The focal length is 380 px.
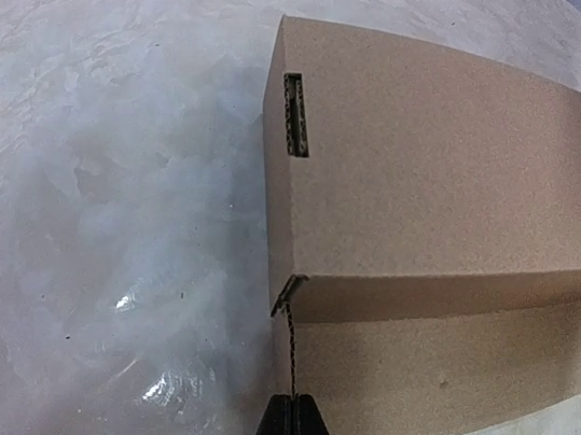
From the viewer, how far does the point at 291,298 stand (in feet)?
0.329

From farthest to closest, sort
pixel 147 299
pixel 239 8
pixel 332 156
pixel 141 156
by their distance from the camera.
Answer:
pixel 239 8
pixel 141 156
pixel 147 299
pixel 332 156

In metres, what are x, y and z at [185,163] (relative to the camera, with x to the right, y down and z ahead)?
(-0.042, -0.022, 0.148)

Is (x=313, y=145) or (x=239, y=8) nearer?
(x=313, y=145)

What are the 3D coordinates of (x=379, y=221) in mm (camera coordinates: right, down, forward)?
(22, 1, 93)

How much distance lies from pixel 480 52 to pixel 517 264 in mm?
194

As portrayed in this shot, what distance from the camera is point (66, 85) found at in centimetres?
15.5

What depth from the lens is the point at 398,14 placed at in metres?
0.223

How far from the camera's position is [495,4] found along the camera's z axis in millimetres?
271

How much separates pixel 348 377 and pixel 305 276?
0.058 m

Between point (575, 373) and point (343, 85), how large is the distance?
0.167 meters

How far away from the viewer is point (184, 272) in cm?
13.0

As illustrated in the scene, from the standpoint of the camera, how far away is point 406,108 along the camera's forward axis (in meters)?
0.109

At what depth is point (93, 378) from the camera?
10.8cm

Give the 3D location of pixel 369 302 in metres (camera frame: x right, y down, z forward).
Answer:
(0.023, 0.024, 0.106)

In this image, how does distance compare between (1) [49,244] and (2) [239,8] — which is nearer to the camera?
(1) [49,244]

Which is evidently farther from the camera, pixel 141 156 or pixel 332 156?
pixel 141 156

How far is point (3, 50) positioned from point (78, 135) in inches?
3.73

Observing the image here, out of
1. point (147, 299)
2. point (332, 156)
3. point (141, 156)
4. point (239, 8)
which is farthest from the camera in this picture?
point (239, 8)

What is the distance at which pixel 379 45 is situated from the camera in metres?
0.120

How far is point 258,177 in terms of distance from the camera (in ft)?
0.494

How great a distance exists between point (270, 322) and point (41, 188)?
0.347ft

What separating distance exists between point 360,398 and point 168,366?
0.066 meters
